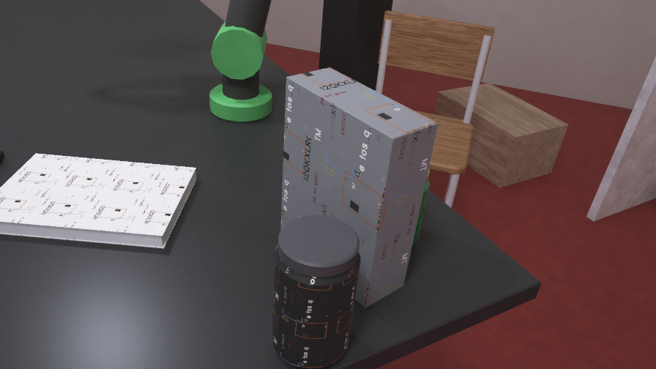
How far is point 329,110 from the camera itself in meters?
0.53

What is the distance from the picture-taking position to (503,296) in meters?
0.61

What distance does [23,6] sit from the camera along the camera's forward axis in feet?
4.62

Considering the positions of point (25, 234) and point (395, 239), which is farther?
point (25, 234)

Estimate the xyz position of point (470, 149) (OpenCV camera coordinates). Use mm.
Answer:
(746, -182, 2732)

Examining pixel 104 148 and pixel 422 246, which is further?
pixel 104 148

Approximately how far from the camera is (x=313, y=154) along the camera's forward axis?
56.9cm

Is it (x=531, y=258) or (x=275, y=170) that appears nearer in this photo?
(x=275, y=170)

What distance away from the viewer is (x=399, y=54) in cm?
209.1

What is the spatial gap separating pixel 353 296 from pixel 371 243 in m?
0.07

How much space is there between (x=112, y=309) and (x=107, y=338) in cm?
3.9

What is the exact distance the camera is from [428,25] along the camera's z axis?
6.560 ft

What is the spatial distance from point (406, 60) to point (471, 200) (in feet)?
2.62

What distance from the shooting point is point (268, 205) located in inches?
28.73

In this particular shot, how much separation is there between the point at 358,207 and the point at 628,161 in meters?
2.18

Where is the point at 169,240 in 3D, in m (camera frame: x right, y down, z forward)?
(-0.198, 0.070, 0.651)

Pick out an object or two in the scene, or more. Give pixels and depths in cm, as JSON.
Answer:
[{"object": "jar", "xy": [314, 290], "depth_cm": 44.4}, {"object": "box", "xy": [356, 170], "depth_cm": 51.8}, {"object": "book", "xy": [95, 200], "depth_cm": 67.5}]

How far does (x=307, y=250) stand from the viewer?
1.468 ft
